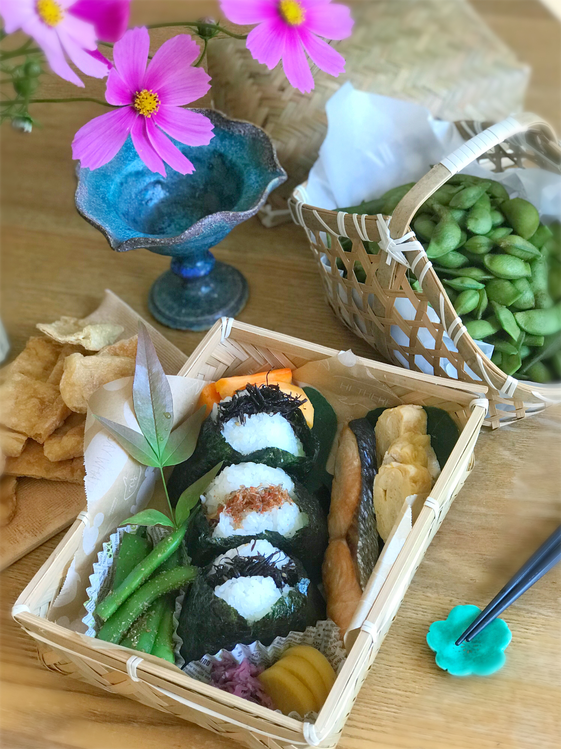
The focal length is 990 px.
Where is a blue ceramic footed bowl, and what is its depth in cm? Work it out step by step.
Location: (185, 215)
Opposite edges: (151, 311), (227, 117)
Apparent size = √((227 - 151)² + (311 - 117)²) = 208 px
Physical size ≈ 14.7 cm
Distance = focal length · physical size / apparent size = 990 · 14.7 / 208 = 70.0 cm
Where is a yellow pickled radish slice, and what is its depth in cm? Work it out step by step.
Location: (287, 690)
Opposite edges: (263, 671), (310, 712)
Apparent size = √((310 - 263)² + (712 - 671)²) = 62 px
Physical size ≈ 3.2 cm
Distance = focal length · physical size / apparent size = 990 · 3.2 / 62 = 51.1 cm
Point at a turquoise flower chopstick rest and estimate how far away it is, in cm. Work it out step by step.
Location: (472, 651)
Opposite edges: (427, 635), (504, 651)
Apparent size = √((504 - 427)² + (651 - 635)²) = 79 px
Physical size ≈ 4.4 cm
Distance = focal length · physical size / apparent size = 990 · 4.4 / 79 = 55.1 cm
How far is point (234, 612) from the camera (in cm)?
51.8
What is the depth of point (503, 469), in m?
0.638
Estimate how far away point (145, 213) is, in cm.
69.8
